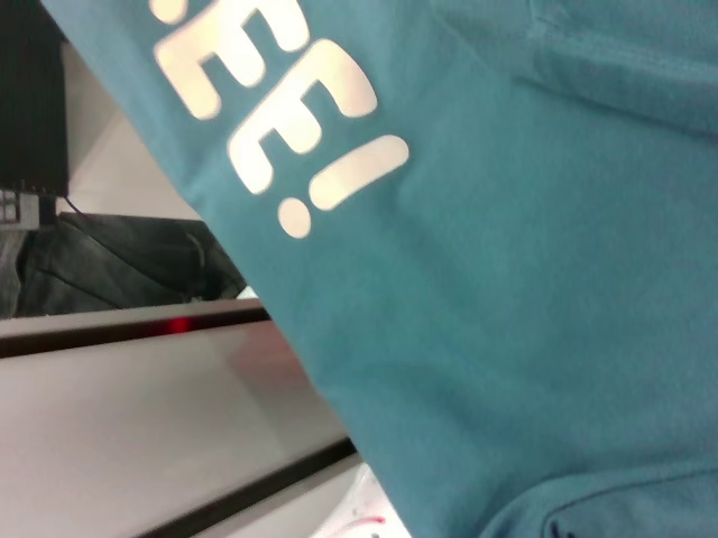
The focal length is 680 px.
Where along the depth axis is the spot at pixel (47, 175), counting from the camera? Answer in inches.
Close to 26.0 inches.
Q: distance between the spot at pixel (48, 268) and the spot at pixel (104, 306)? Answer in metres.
About 0.089 metres.
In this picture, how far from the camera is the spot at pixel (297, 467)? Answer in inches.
It's 22.2 inches away.
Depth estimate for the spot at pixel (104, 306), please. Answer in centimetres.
About 94.7 centimetres from the camera.
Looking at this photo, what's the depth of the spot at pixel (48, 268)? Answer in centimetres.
93.5 centimetres or so.
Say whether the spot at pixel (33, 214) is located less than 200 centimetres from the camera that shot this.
Yes.
